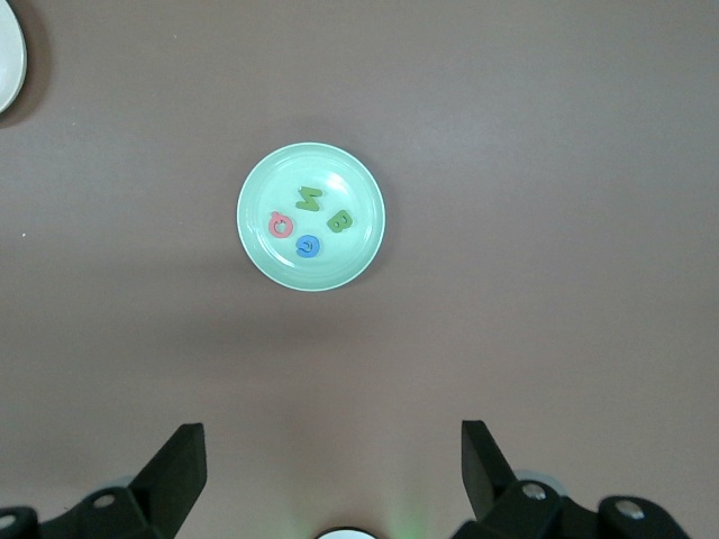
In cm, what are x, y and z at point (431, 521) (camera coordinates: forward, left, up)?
(68.9, -11.2, -40.0)

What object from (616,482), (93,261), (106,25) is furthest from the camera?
(616,482)

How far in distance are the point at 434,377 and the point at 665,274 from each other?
0.36 m

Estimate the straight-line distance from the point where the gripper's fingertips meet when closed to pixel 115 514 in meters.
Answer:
0.08

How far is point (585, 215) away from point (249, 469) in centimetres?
62.8

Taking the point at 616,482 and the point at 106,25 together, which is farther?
the point at 616,482

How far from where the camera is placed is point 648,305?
61.5 centimetres

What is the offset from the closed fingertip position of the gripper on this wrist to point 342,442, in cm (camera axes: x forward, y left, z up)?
(50.4, 2.0, -20.5)

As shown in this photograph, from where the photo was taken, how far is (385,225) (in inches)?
23.80

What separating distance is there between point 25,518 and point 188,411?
621 mm

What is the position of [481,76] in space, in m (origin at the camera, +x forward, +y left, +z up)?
(0.566, -0.156, 0.255)

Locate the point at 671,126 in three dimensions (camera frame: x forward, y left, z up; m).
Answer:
(0.570, -0.409, 0.192)

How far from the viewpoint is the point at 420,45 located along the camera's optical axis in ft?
1.84

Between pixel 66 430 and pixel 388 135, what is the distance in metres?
0.67

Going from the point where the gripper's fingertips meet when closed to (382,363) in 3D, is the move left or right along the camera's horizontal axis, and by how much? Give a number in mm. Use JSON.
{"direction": "right", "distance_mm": 41}

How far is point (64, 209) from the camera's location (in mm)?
613

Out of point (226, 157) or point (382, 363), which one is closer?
point (226, 157)

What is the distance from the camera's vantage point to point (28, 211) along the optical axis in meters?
0.61

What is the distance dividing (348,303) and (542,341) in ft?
0.94

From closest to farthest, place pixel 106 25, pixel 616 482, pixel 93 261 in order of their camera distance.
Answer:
pixel 106 25
pixel 93 261
pixel 616 482

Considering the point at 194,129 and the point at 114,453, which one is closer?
the point at 194,129

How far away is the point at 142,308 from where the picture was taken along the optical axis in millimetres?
637

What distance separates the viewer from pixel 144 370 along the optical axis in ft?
2.15

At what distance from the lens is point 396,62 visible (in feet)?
1.86

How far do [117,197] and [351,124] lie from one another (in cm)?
34.3

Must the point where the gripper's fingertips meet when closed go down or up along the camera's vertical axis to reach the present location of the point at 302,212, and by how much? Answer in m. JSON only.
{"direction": "up", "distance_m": 0.141}

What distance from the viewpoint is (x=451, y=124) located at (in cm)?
57.8
